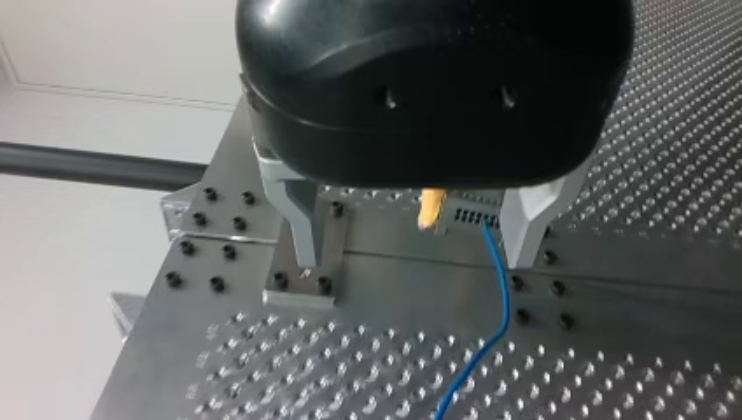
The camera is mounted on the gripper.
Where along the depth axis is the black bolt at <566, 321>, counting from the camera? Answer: Maybe 14.5 inches.
